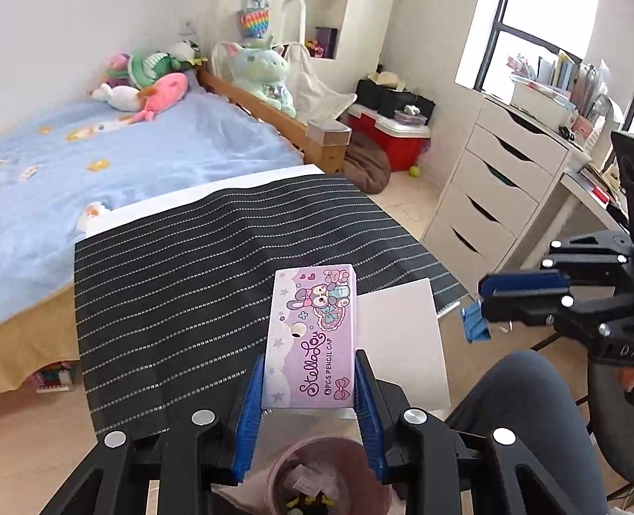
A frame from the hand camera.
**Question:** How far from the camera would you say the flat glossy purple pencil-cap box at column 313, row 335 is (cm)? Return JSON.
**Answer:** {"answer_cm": 11.1}

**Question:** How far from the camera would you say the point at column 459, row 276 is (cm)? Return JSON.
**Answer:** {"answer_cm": 109.3}

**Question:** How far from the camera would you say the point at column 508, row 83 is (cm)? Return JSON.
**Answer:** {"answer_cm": 127.2}

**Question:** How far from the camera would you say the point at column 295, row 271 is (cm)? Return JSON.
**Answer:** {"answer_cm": 13.3}

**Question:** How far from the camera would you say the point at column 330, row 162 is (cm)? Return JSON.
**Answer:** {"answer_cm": 56.1}

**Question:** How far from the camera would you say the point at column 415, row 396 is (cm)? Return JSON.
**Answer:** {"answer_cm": 10.9}

